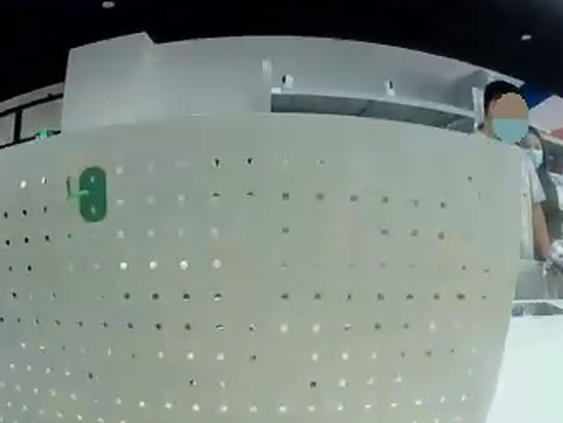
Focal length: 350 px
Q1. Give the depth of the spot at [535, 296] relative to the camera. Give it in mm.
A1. 1130

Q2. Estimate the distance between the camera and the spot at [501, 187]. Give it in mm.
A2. 271

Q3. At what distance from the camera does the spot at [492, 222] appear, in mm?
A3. 270

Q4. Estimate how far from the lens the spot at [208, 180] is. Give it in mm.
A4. 260

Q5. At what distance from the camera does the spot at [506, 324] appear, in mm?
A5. 272

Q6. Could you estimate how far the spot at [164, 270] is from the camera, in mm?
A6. 259

